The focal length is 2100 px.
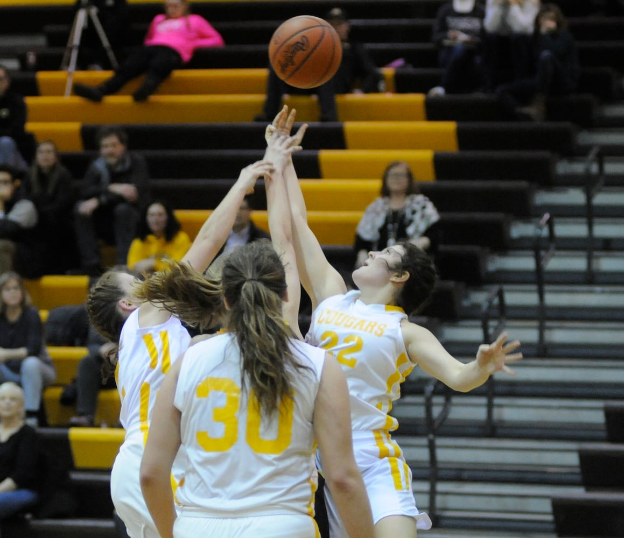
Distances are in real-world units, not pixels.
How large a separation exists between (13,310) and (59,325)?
2.73 ft

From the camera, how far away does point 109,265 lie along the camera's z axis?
52.2 ft

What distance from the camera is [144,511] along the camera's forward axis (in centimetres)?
688

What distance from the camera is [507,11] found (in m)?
16.0

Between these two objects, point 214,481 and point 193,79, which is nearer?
point 214,481

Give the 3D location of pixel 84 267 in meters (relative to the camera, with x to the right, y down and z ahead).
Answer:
(-1.72, -0.01, 15.87)

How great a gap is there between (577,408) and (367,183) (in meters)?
3.21

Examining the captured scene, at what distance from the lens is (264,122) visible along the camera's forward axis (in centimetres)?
1675

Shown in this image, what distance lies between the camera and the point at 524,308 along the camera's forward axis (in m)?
14.1

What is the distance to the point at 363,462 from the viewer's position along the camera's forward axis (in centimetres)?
701

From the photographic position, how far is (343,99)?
55.6 ft

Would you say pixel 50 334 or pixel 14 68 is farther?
pixel 14 68

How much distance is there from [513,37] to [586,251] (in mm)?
2069

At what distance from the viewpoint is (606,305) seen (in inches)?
550

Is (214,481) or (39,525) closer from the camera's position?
(214,481)

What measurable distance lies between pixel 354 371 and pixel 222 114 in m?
10.8

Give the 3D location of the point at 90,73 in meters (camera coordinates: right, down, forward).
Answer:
(-2.02, -1.78, 19.10)

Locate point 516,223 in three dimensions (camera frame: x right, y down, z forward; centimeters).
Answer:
(147, -33, 1508)

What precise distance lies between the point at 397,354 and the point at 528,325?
6.83m

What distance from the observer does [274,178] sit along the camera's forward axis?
790 cm

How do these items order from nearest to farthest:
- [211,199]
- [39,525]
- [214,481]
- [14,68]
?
[214,481] < [39,525] < [211,199] < [14,68]

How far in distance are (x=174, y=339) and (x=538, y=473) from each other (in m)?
5.89

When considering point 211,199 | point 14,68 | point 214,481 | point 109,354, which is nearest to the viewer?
point 214,481
